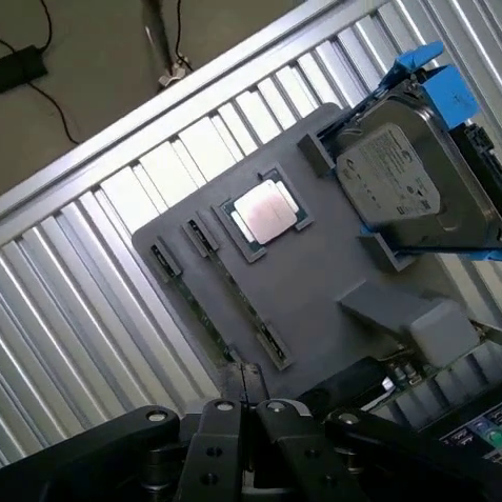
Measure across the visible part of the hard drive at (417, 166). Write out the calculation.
Physical size ≈ 10.2 cm
Edges: (374, 98), (469, 249)
Size in the image = √((469 - 374)² + (249 - 98)²) = 178 px
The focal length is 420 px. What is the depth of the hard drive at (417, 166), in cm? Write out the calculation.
Depth = focal length · physical size / size in the image = 420 · 10.2 / 178 = 24.1 cm
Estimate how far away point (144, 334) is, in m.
0.36
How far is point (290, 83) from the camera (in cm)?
35.0
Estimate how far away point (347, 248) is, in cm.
34.8
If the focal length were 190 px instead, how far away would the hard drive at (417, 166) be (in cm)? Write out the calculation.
Depth = focal length · physical size / size in the image = 190 · 10.2 / 178 = 10.9 cm
